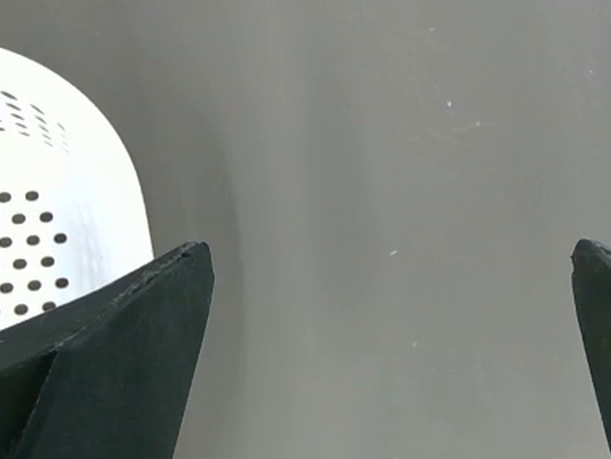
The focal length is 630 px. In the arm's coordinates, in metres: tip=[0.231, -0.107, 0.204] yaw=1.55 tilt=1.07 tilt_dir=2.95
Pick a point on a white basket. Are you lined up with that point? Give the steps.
White basket: pixel (5, 211)
Where the gripper would land, going straight down: (289, 274)
Offset right in the picture ≈ -0.137 m
Offset up in the picture ≈ 0.028 m
Picture right, in the arm's axes = (cos(yaw), sin(yaw)) = (cos(1.55), sin(1.55)) = (0.021, 1.000)
Picture up, in the arm's axes = (-sin(yaw), cos(yaw)) = (-1.000, 0.021)
Move = offset right * picture right + offset up * picture up = -0.137 * (0.021, 1.000) + 0.028 * (-1.000, 0.021) = (-0.031, -0.136) m
Goal = tip + move = (0.231, -0.107) + (-0.031, -0.136) = (0.200, -0.243) m
Distance to move = sqrt((-0.031)^2 + (-0.136)^2) = 0.139 m
Lined up (within 0.02 m)? 0.139 >= 0.02, so no
